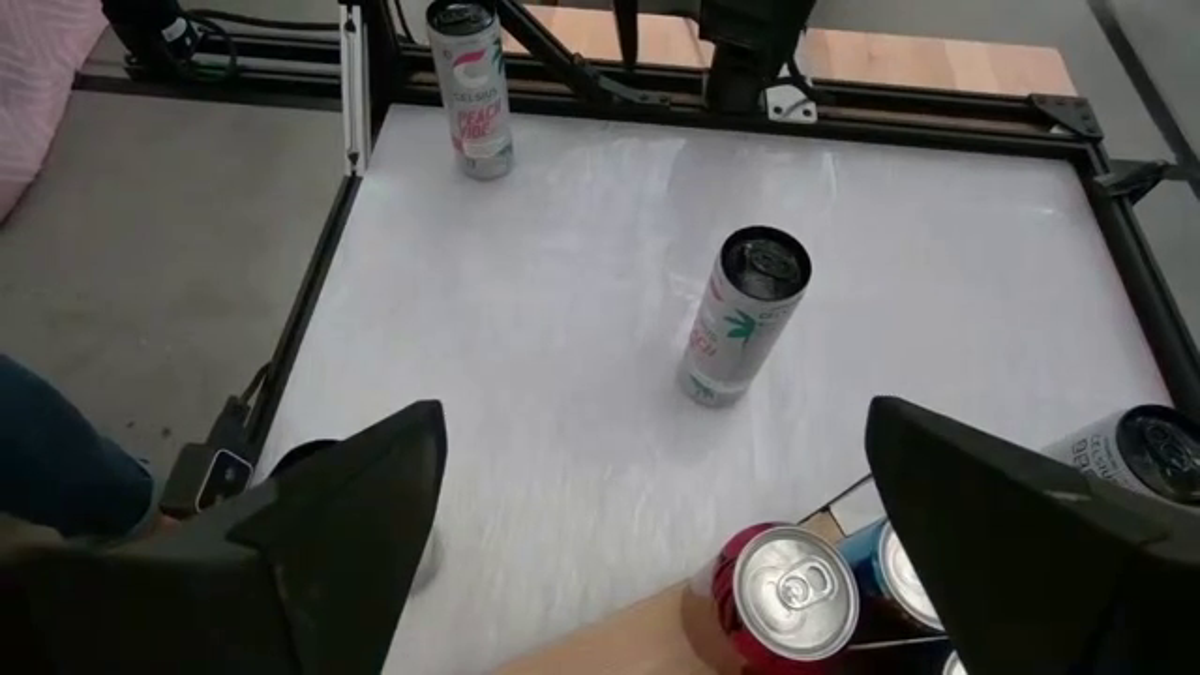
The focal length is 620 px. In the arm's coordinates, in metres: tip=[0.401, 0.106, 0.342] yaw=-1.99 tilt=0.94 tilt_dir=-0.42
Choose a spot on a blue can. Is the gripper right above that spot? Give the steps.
Blue can: at (897, 615)
Where the gripper would land: (616, 645)
Offset right in the picture: about 0.115 m
Offset up in the picture: about -0.002 m
Picture right, in the arm's axes = (cos(yaw), sin(yaw)) = (cos(-1.99), sin(-1.99)) = (-0.407, -0.913)
Picture up, in the arm's axes = (-sin(yaw), cos(yaw)) = (0.913, -0.407)
Move = offset right * picture right + offset up * picture up = 0.115 * (-0.407, -0.913) + (-0.002) * (0.913, -0.407) = (-0.049, -0.104) m
New position = tip + move = (0.401, 0.106) + (-0.049, -0.104) = (0.352, 0.002) m
Distance to move = sqrt((-0.049)^2 + (-0.104)^2) = 0.115 m
Lined up (within 0.02 m)? 0.115 >= 0.02, so no
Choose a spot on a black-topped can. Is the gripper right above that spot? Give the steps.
Black-topped can: at (1135, 449)
Where the gripper would land: (616, 645)
Offset right in the picture: about 0.265 m
Offset up in the picture: about 0.080 m
Picture right, in the arm's axes = (cos(yaw), sin(yaw)) = (cos(-1.99), sin(-1.99)) = (-0.407, -0.913)
Picture up, in the arm's axes = (-sin(yaw), cos(yaw)) = (0.913, -0.407)
Move = offset right * picture right + offset up * picture up = 0.265 * (-0.407, -0.913) + 0.080 * (0.913, -0.407) = (-0.035, -0.275) m
New position = tip + move = (0.401, 0.106) + (-0.035, -0.275) = (0.366, -0.169) m
Distance to move = sqrt((-0.035)^2 + (-0.275)^2) = 0.277 m
Lined up (within 0.02 m)? 0.277 >= 0.02, so no
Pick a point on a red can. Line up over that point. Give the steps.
Red can: at (773, 591)
Where the gripper would land: (616, 645)
Offset right in the picture: about 0.064 m
Offset up in the picture: about 0.008 m
Picture right, in the arm's axes = (cos(yaw), sin(yaw)) = (cos(-1.99), sin(-1.99)) = (-0.407, -0.913)
Picture up, in the arm's axes = (-sin(yaw), cos(yaw)) = (0.913, -0.407)
Move = offset right * picture right + offset up * picture up = 0.064 * (-0.407, -0.913) + 0.008 * (0.913, -0.407) = (-0.019, -0.062) m
New position = tip + move = (0.401, 0.106) + (-0.019, -0.062) = (0.382, 0.044) m
Distance to move = sqrt((-0.019)^2 + (-0.062)^2) = 0.065 m
Lined up already (within 0.02 m)? 0.065 >= 0.02, so no
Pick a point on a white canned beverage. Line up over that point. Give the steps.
White canned beverage: at (760, 278)
Where the gripper would land: (616, 645)
Offset right in the picture: about 0.082 m
Offset up in the picture: about 0.179 m
Picture right, in the arm's axes = (cos(yaw), sin(yaw)) = (cos(-1.99), sin(-1.99)) = (-0.407, -0.913)
Picture up, in the arm's axes = (-sin(yaw), cos(yaw)) = (0.913, -0.407)
Move = offset right * picture right + offset up * picture up = 0.082 * (-0.407, -0.913) + 0.179 * (0.913, -0.407) = (0.130, -0.148) m
New position = tip + move = (0.401, 0.106) + (0.130, -0.148) = (0.531, -0.042) m
Distance to move = sqrt(0.130^2 + (-0.148)^2) = 0.197 m
Lined up already (within 0.02 m)? 0.197 >= 0.02, so no
